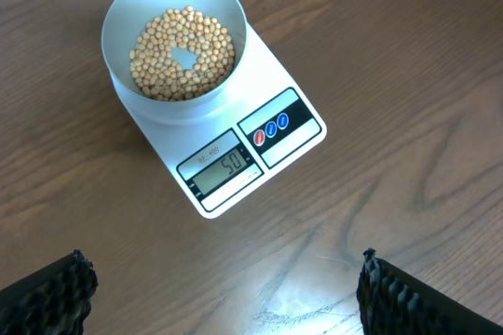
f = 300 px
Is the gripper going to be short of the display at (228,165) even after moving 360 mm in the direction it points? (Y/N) N.
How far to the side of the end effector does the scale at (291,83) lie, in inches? Right: 2.4 in.
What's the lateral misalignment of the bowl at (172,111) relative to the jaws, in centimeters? Left: 4.7 cm.
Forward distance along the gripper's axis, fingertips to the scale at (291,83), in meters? 0.239 m.
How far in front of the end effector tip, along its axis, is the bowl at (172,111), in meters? 0.181 m.
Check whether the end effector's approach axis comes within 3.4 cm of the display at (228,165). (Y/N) N.
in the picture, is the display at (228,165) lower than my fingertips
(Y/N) N.
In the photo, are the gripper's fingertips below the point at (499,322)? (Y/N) N.
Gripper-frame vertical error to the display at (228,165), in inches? Down: 2.2 in.
